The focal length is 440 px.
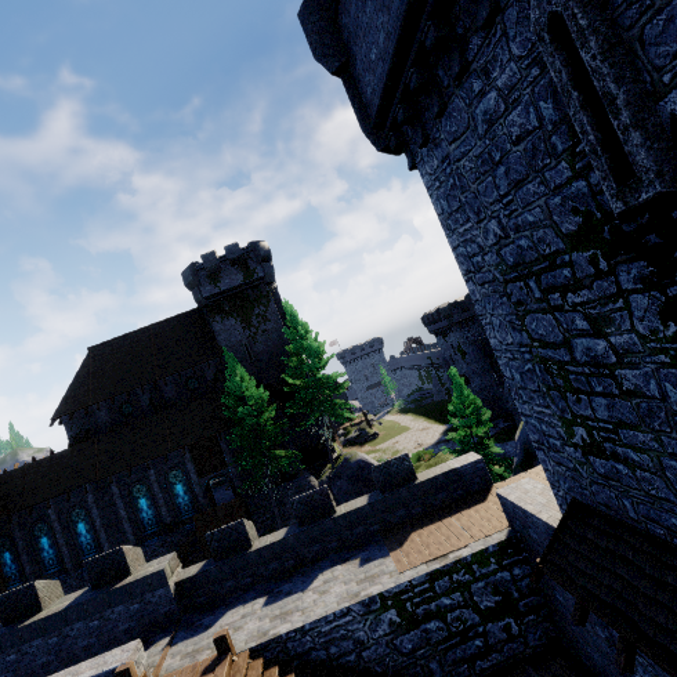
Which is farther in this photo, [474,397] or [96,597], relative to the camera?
[474,397]

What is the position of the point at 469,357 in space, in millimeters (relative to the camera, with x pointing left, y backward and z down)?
(-18377, -64071, 2635)

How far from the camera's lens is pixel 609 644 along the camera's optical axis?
916 centimetres

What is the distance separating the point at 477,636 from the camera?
1140 centimetres

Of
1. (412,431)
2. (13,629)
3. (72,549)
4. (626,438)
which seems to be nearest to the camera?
(626,438)

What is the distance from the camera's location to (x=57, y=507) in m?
33.7

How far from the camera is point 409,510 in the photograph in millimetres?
14968

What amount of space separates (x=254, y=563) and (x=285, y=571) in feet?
3.38

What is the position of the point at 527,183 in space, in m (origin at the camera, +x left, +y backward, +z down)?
(-2.60, -6.27, -2.17)

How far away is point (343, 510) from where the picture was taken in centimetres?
1503

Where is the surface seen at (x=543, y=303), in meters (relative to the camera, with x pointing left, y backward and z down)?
(-3.14, -6.99, -0.55)

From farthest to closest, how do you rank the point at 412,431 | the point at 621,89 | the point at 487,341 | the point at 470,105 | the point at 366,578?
the point at 412,431 → the point at 487,341 → the point at 366,578 → the point at 470,105 → the point at 621,89

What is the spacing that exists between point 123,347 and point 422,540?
116 ft

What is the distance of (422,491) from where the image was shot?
1505 centimetres

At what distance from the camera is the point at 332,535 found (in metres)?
14.7

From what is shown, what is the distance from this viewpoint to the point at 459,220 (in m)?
8.58

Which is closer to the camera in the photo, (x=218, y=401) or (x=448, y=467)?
(x=448, y=467)

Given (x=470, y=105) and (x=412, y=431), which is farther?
(x=412, y=431)

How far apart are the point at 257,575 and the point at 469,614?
262 inches

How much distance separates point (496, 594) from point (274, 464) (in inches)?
914

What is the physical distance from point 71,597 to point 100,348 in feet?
99.6

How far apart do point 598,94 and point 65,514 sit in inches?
1619

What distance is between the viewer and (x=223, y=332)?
3888cm
